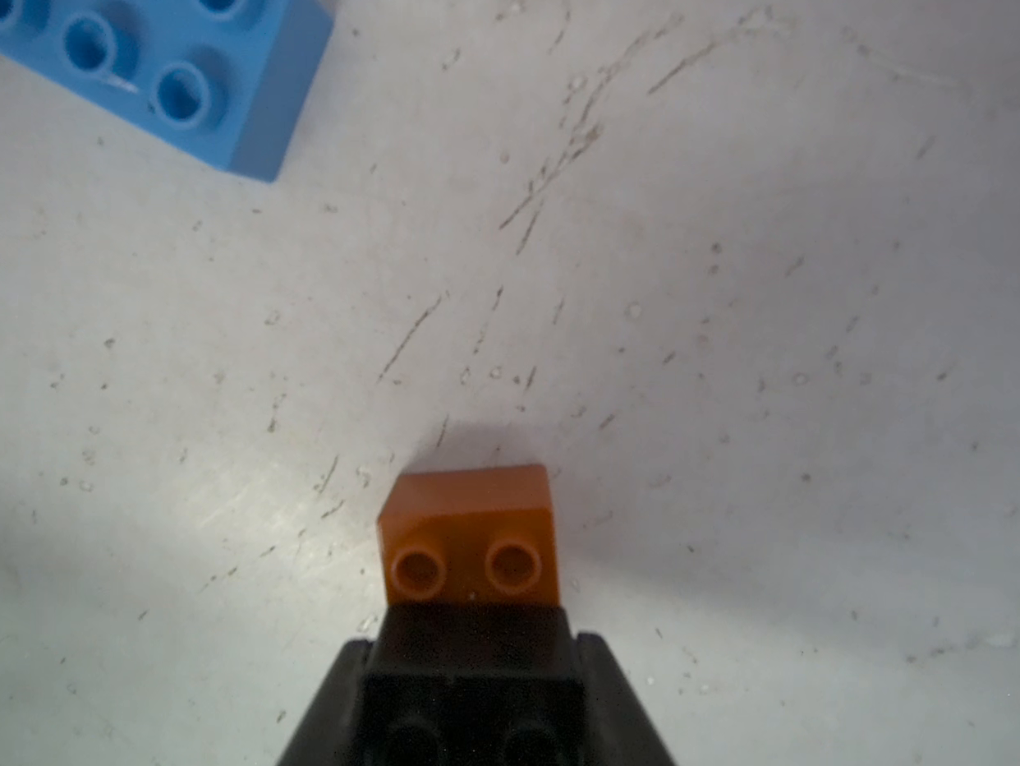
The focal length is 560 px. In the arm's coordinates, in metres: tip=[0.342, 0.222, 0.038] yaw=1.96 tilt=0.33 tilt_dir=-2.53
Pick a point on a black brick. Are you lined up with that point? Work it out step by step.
Black brick: pixel (471, 726)
Spot straight below the gripper: (472, 670)
Error right in the picture ~ 0.001 m
Error up in the picture ~ 0.004 m
Picture right, in the arm's axes = (cos(yaw), sin(yaw)) = (cos(1.96), sin(1.96)) = (-0.379, 0.925)
Picture up, in the arm's axes = (-sin(yaw), cos(yaw)) = (-0.925, -0.379)
Move = error right * picture right + error up * picture up = 0.001 * (-0.379, 0.925) + 0.004 * (-0.925, -0.379) = (-0.004, -0.001) m
Target = tip + move = (0.342, 0.222) + (-0.004, -0.001) = (0.338, 0.221) m
Length of the move = sqrt((-0.004)**2 + (-0.001)**2) = 0.004 m
Lined up (within 0.02 m)? 0.004 < 0.02, so yes
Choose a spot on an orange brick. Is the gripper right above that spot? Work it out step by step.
Orange brick: pixel (471, 533)
Spot straight below the gripper: (472, 670)
Error right in the picture ~ -0.001 m
Error up in the picture ~ 0.022 m
Picture right, in the arm's axes = (cos(yaw), sin(yaw)) = (cos(1.96), sin(1.96)) = (-0.379, 0.925)
Picture up, in the arm's axes = (-sin(yaw), cos(yaw)) = (-0.925, -0.379)
Move = error right * picture right + error up * picture up = -0.001 * (-0.379, 0.925) + 0.022 * (-0.925, -0.379) = (-0.020, -0.009) m
Target = tip + move = (0.342, 0.222) + (-0.020, -0.009) = (0.322, 0.213) m
Length of the move = sqrt((-0.020)**2 + (-0.009)**2) = 0.022 m
Lined up (within 0.02 m)? 0.022 >= 0.02, so no
